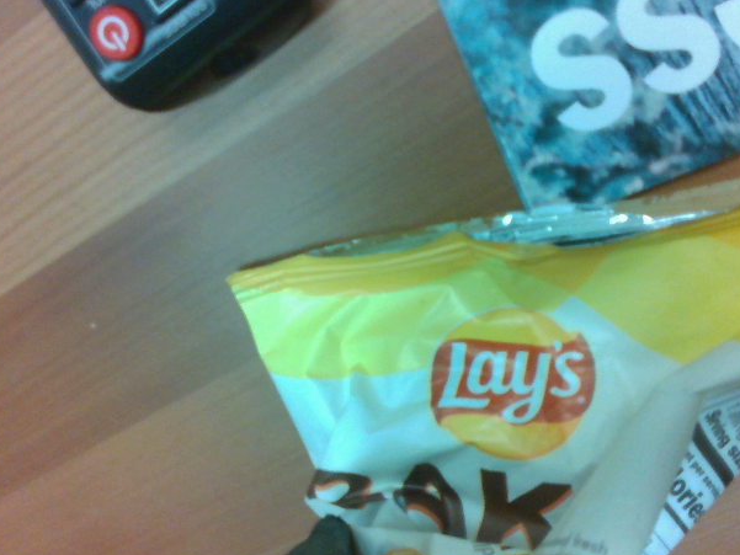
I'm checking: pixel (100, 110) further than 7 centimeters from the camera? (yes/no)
Yes
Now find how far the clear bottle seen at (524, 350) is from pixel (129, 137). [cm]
No clear bottle in this image
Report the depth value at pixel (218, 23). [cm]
13.0 centimeters
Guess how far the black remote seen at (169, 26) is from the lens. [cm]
13.0 centimeters
